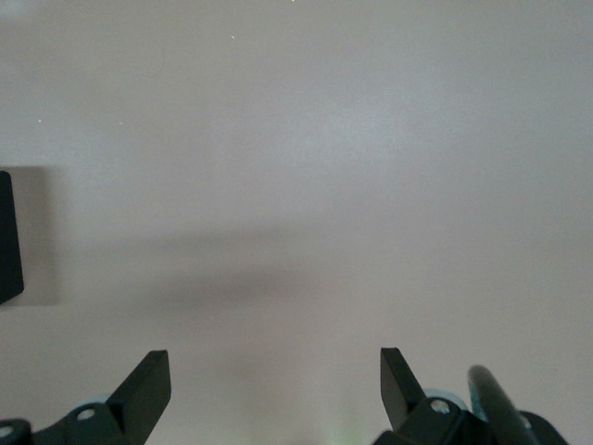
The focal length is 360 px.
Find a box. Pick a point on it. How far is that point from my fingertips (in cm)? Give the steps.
Where the fingertips would meet: at (275, 354), depth ~ 16.4 cm
Box: at (7, 236), depth ~ 60.4 cm
Forward = object depth - fingertip depth = 60.4 - 16.4 = 44.0 cm
Right of the fingertips ~ -48.4 cm
Down from the fingertips ~ -3.8 cm
Total distance = sqrt(forward**2 + right**2 + down**2) = sqrt(44.0**2 + (-48.4)**2 + (-3.8)**2) = 65.5 cm
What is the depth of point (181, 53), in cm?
59.3
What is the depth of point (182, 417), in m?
0.686
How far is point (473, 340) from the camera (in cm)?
65.7
